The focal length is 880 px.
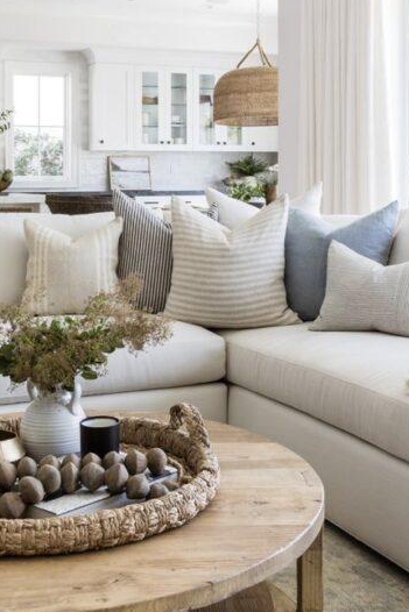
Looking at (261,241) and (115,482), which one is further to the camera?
(261,241)

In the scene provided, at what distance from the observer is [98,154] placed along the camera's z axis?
8890 millimetres

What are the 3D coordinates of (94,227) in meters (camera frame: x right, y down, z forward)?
(-0.46, -0.33, 3.73)

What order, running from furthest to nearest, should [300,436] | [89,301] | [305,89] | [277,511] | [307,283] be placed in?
1. [305,89]
2. [307,283]
3. [300,436]
4. [89,301]
5. [277,511]

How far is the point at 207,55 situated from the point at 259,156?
123 cm

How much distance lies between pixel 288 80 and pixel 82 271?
8.58 feet

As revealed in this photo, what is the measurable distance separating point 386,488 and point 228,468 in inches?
26.3

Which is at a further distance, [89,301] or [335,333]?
[335,333]

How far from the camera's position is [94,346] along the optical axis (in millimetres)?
1767

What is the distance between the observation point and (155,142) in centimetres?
887

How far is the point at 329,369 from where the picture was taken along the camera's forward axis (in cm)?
261

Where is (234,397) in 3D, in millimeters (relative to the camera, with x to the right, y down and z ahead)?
(111, 332, 3205)

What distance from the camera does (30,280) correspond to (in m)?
3.47

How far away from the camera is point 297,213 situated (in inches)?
138

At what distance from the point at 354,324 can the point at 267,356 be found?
35 centimetres

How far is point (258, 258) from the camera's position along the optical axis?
3.36 m

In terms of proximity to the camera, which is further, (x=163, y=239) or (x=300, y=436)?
(x=163, y=239)

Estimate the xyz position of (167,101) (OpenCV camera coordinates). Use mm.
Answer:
(-379, -2080, 8860)

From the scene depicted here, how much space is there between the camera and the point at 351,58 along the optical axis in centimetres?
476

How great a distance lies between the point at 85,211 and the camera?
611cm

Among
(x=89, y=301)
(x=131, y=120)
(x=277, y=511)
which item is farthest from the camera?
(x=131, y=120)

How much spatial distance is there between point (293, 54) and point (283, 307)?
2.61 meters

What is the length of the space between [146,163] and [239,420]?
6.27 m
